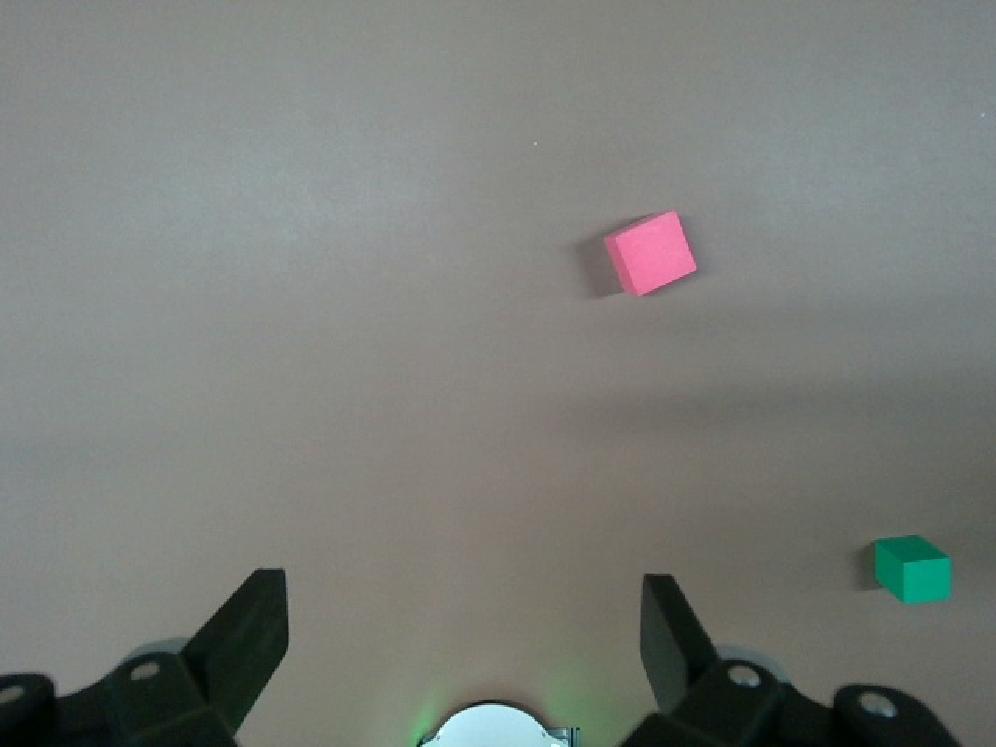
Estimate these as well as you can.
<question>What depth does the camera see the green cube at (911, 567) at?
A) 0.634 m B) 0.330 m</question>
<answer>A</answer>
<question>What depth does the camera see the pink foam cube at (651, 256) at?
A) 2.063 m B) 0.549 m C) 1.064 m</question>
<answer>B</answer>
<question>Does the pink foam cube at (651, 256) surpass 0.2 m in width?
A) No B) Yes</question>
<answer>A</answer>
